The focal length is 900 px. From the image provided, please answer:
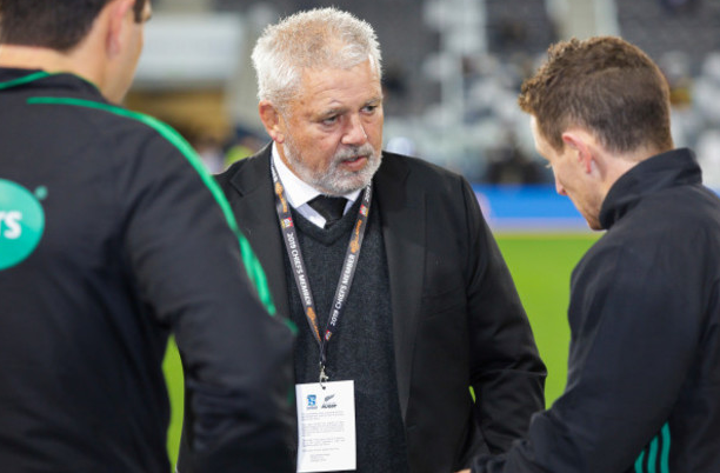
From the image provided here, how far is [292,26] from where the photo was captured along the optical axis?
243cm

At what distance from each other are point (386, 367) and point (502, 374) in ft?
1.09

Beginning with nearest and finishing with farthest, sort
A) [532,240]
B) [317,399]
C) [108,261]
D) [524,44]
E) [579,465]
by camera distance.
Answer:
[108,261] → [579,465] → [317,399] → [532,240] → [524,44]

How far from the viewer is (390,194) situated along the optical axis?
248cm

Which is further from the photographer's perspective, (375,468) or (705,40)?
(705,40)

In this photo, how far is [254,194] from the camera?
244 cm

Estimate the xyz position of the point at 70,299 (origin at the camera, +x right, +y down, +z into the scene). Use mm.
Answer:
(-464, 101, 1447)

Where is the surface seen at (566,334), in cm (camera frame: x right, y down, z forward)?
(167, 79, 726)

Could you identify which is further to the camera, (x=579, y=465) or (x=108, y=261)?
(x=579, y=465)

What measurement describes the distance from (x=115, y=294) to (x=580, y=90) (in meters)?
1.09

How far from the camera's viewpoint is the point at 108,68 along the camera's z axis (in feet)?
5.15

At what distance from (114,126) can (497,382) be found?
53.8 inches

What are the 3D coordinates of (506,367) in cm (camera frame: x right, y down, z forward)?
(40, 36, 244)

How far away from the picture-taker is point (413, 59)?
21.3 meters

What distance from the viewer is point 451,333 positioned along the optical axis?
7.78ft

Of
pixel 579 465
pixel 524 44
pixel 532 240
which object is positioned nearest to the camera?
pixel 579 465

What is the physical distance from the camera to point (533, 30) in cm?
2123

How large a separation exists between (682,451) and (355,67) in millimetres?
1244

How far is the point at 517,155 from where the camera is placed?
16.8 m

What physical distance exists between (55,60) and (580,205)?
1193mm

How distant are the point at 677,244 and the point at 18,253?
4.03 ft

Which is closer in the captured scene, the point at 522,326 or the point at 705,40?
the point at 522,326

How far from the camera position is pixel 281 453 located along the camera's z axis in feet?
4.97
